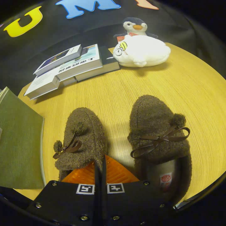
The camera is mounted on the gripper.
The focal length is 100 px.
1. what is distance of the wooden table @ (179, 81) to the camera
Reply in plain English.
24.5 centimetres from the camera.
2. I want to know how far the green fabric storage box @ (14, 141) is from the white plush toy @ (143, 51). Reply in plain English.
Close to 43.0 centimetres.
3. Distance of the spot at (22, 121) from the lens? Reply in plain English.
It's 18.3 centimetres away.
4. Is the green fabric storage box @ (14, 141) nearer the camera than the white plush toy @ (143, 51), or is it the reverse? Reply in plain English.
The green fabric storage box.
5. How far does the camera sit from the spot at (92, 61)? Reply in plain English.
That's 27.7 centimetres.
